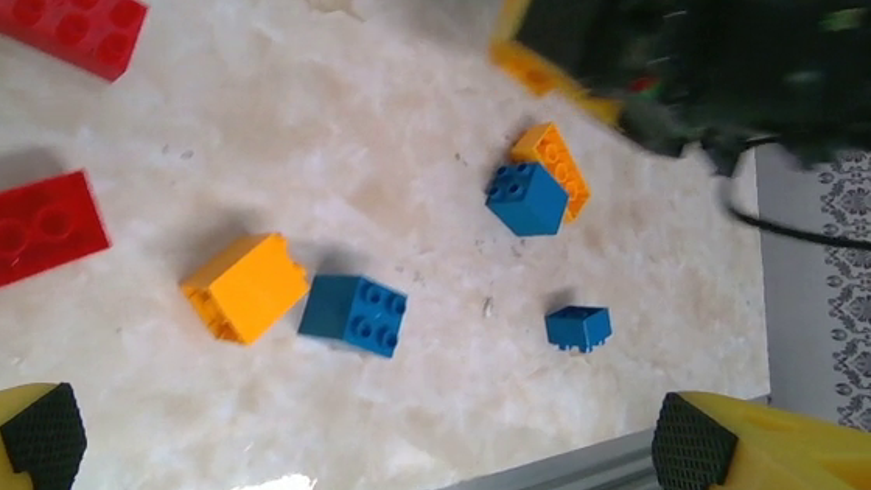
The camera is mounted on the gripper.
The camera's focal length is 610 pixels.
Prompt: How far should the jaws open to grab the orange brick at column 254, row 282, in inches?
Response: 1.9in

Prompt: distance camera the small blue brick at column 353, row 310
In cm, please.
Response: 28.0cm

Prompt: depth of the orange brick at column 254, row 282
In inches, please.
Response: 10.1in

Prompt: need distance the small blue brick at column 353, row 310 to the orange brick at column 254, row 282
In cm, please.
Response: 5.0cm

